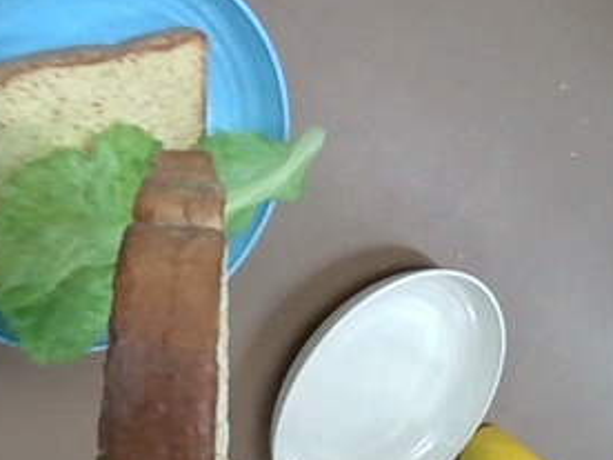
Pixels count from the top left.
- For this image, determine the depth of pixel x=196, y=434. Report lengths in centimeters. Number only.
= 13.3
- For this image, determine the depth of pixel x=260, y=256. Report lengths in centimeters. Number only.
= 50.9
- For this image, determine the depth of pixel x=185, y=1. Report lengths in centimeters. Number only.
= 40.1
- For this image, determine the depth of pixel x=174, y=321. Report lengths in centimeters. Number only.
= 13.7
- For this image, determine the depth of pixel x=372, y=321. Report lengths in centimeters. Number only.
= 58.2
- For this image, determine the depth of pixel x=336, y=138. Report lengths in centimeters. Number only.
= 50.7
